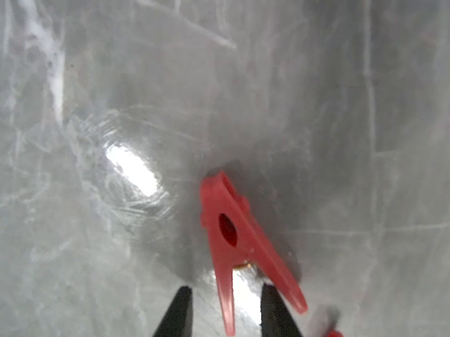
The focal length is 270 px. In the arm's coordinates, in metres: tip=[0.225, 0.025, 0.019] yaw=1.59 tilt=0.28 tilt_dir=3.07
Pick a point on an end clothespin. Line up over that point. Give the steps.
End clothespin: at (233, 230)
Spot straight below the gripper: (231, 292)
Offset right in the picture ≈ 0.000 m
Offset up in the picture ≈ 0.023 m
Picture right, in the arm's axes = (cos(yaw), sin(yaw)) = (cos(1.59), sin(1.59)) = (-0.019, 1.000)
Picture up, in the arm's axes = (-sin(yaw), cos(yaw)) = (-1.000, -0.019)
Move = offset right * picture right + offset up * picture up = 0.000 * (-0.019, 1.000) + 0.023 * (-1.000, -0.019) = (-0.023, 0.000) m
Goal = tip + move = (0.225, 0.025) + (-0.023, 0.000) = (0.202, 0.025) m
Length of the move = sqrt((-0.023)^2 + 0.000^2) = 0.023 m
Lined up before the move (within 0.02 m)? 0.023 >= 0.02, so no
